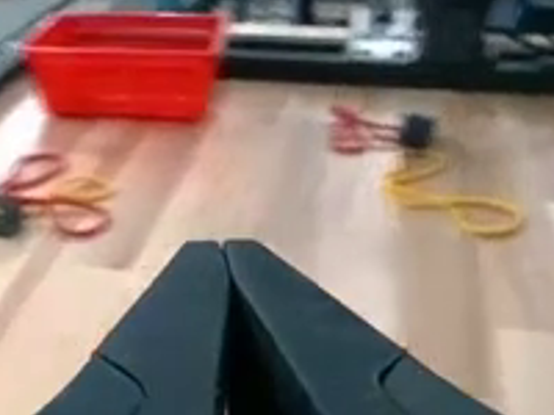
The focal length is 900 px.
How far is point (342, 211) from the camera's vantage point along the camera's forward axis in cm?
54.4

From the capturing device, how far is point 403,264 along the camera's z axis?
1.614 feet

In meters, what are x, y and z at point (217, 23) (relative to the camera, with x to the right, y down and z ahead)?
(-0.050, -0.152, 0.733)

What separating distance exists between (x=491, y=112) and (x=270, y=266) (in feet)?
2.08

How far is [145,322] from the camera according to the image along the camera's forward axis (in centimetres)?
8.2

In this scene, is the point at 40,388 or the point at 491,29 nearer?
the point at 40,388

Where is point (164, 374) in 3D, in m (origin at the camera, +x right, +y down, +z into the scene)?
(-0.009, 0.013, 0.071)

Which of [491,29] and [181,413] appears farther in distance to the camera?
[491,29]

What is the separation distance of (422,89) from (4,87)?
1.128ft

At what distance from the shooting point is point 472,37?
0.75 meters

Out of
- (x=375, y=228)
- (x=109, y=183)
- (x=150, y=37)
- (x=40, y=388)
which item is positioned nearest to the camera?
(x=40, y=388)

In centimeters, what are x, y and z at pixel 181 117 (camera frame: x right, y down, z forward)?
(-7.2, -6.7, 66.5)

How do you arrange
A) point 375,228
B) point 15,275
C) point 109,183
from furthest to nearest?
1. point 109,183
2. point 375,228
3. point 15,275

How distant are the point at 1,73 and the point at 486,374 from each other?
47.4 cm

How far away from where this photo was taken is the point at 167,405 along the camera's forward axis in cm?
6.7

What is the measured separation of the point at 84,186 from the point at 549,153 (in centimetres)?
31.3

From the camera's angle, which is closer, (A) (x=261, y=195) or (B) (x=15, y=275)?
(B) (x=15, y=275)

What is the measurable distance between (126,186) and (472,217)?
209mm

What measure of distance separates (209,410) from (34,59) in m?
0.62

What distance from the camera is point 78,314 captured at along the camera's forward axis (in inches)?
17.01

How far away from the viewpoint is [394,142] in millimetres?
647

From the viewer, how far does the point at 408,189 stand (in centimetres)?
57.5

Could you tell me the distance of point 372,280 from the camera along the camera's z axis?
47.6cm
